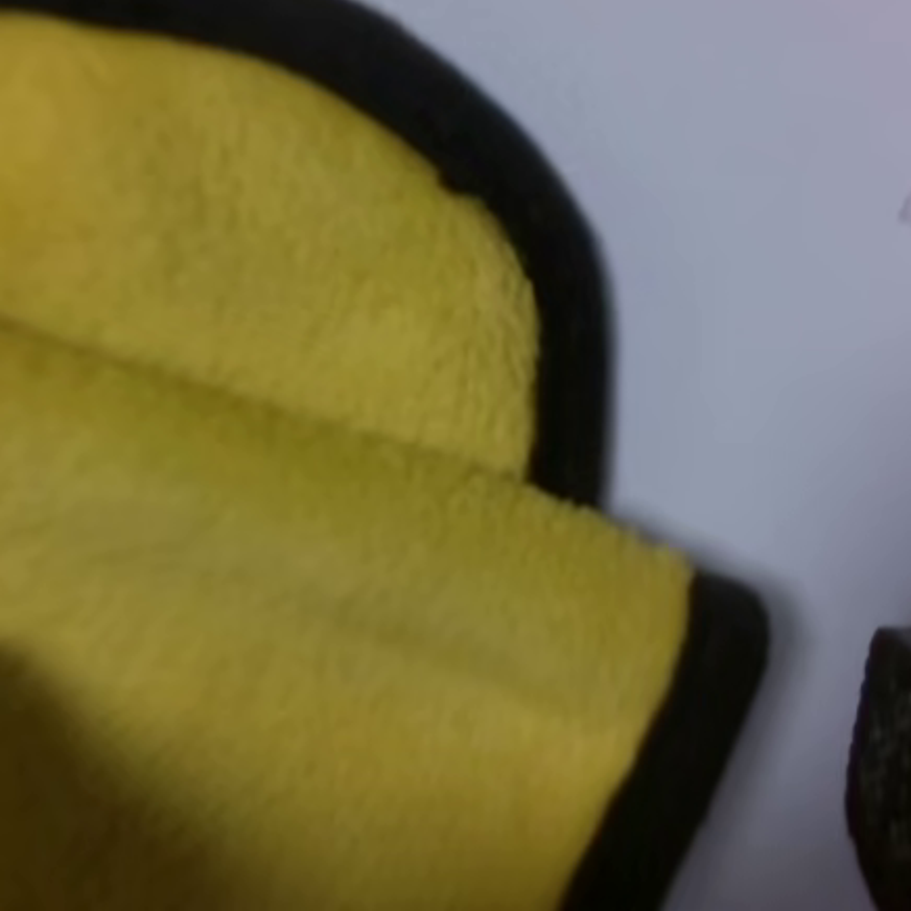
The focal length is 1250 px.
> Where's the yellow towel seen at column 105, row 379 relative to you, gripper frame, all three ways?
0.028 m left, 0.028 m up, 0.022 m forward.
